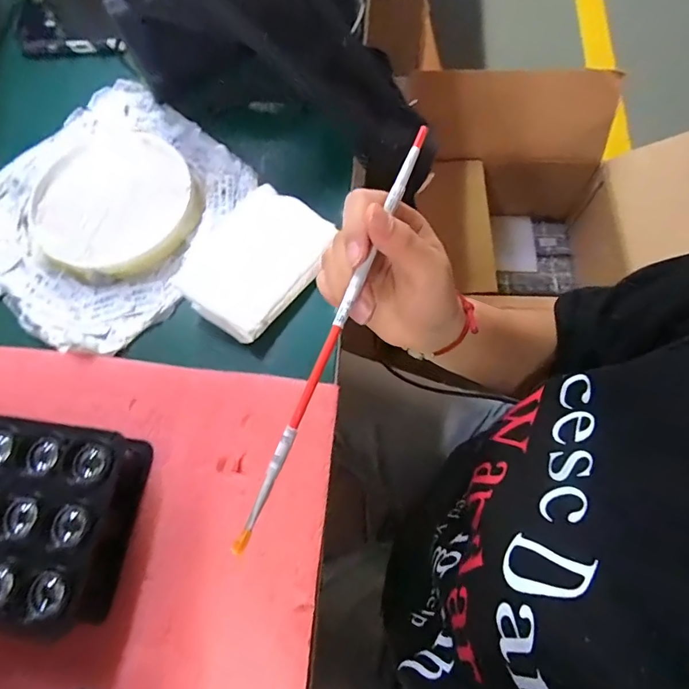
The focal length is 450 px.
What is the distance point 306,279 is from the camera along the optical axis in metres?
0.319

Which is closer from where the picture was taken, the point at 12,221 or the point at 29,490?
the point at 29,490

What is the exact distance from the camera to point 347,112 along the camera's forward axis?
0.369 metres

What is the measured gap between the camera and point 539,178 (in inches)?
37.55

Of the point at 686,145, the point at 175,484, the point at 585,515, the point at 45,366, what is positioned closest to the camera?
the point at 585,515

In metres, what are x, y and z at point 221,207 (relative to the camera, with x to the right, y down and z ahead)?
(-0.094, -0.105, 0.347)

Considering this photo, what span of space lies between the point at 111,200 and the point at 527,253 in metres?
0.946

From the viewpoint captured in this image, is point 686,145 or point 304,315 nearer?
point 304,315

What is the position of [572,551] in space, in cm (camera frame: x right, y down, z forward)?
(11.4, 10.4, 22.7)

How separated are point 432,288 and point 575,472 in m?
0.133

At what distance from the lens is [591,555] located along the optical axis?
0.724 ft

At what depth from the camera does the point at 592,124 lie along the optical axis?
85.9cm

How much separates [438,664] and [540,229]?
1.010 metres

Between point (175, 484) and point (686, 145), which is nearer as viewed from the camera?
point (175, 484)

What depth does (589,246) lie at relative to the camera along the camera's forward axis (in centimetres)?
101.8

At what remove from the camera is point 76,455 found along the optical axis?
0.249 metres

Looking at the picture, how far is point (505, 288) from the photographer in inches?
40.77

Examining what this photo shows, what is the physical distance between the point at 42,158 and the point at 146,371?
217mm

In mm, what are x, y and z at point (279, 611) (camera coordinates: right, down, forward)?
(-36, 146, 249)

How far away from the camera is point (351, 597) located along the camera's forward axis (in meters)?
0.543

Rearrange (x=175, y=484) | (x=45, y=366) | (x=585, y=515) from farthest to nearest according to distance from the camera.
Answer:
1. (x=45, y=366)
2. (x=175, y=484)
3. (x=585, y=515)

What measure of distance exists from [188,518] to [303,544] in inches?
2.70

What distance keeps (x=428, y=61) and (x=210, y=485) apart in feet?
4.207
